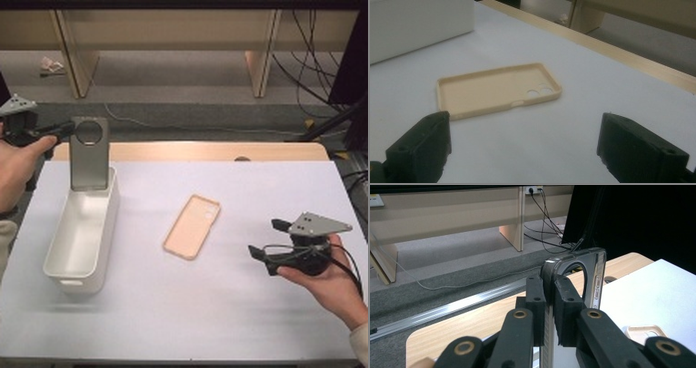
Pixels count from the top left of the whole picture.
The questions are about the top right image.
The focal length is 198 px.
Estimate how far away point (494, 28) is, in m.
0.432
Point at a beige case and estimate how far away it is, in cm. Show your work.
Position in the image: (495, 90)
Endpoints: (437, 101), (555, 80)
Span in pixels = √((555 − 437)² + (101 − 80)²) = 120 px
True span ≈ 16.9 cm
Distance = focal length × true span / span in pixels = 198 × 16.9 / 120 = 27.9 cm
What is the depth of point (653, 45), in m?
1.817
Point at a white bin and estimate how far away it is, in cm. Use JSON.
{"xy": [381, 31], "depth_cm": 30.2}
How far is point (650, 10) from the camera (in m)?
1.296
